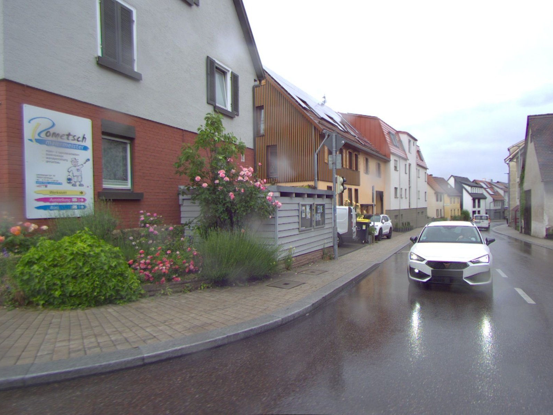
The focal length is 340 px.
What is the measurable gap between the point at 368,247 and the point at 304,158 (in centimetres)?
770

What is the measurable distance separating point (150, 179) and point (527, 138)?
31.5m

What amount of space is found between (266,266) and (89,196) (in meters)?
4.07

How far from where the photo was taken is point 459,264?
714 cm

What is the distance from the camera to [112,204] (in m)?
7.95

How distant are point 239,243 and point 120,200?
3261mm

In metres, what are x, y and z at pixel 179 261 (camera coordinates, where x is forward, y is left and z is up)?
(6.51, 1.83, -0.97)

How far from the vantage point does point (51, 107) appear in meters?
6.85

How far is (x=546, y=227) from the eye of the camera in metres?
23.6

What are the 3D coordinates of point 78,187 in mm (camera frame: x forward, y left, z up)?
(7319, 4120, 393)

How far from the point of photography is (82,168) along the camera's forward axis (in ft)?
24.2

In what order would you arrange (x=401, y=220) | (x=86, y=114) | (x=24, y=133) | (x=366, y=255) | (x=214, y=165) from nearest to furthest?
(x=24, y=133), (x=86, y=114), (x=214, y=165), (x=366, y=255), (x=401, y=220)

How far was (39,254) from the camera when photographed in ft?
17.2

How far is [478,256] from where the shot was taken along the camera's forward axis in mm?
7169

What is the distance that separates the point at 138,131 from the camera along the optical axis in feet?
28.6

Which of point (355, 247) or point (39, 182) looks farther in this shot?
point (355, 247)

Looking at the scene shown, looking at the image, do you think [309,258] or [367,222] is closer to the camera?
[309,258]

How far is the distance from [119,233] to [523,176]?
34.3m

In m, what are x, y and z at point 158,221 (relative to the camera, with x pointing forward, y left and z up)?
(8.15, 2.75, -0.32)

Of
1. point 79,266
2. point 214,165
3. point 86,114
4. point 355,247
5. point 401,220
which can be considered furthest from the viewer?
point 401,220

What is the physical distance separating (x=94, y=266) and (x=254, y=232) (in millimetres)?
4074

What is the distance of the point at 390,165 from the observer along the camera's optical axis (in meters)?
34.9

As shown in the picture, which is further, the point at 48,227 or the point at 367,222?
the point at 367,222
